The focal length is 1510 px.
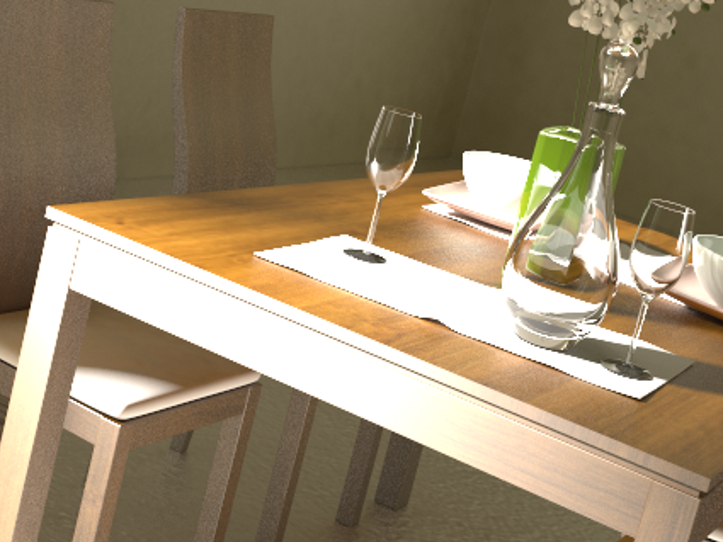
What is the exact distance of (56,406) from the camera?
7.31ft

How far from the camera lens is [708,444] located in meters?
1.84

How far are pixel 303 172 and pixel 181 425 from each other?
4.57 metres

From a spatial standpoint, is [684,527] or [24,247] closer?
[684,527]

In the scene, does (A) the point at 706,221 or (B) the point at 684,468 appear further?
(A) the point at 706,221

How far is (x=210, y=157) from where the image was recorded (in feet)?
10.1

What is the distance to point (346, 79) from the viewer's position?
23.7 ft

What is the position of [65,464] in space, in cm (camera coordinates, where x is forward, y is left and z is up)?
(328, 63, -41)

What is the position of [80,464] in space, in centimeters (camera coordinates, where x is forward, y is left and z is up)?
(330, 60, -41)

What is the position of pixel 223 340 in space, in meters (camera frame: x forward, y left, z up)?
(2.03, 0.18, -0.09)

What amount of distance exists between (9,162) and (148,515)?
0.91 m

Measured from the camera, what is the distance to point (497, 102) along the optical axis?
8.36 m

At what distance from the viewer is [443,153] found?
843cm

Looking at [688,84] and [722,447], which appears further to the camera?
[688,84]

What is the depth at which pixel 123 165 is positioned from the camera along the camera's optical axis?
594 cm

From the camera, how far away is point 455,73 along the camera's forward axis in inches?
324

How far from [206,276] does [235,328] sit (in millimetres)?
81

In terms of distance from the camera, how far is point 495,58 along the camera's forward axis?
834 centimetres

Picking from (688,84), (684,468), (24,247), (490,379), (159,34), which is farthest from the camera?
(688,84)

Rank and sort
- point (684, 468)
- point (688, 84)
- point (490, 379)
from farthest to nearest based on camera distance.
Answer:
point (688, 84) > point (490, 379) > point (684, 468)

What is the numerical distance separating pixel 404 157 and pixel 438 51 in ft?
19.1

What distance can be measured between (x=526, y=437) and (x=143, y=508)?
4.96 ft

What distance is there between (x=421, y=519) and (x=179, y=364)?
106 cm
